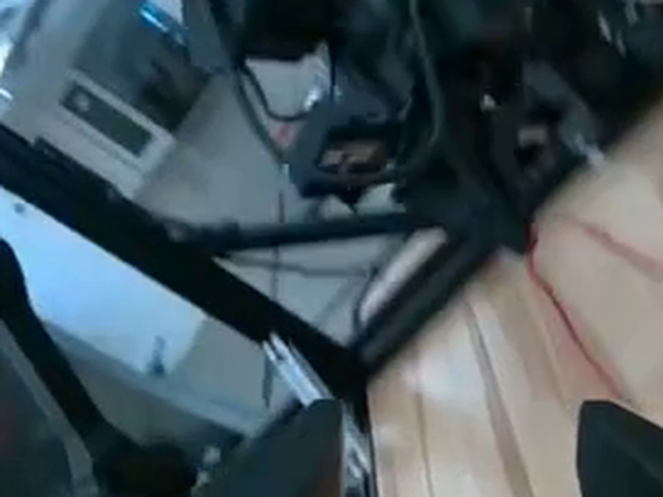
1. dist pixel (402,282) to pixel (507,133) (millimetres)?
Around 374mm.
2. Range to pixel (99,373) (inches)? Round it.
Around 70in.
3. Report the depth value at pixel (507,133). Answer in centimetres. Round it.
Around 44cm.
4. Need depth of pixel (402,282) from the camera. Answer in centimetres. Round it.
Around 80cm.
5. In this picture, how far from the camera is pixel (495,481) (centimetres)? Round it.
Around 53cm.
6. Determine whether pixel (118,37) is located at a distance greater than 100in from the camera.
Yes.
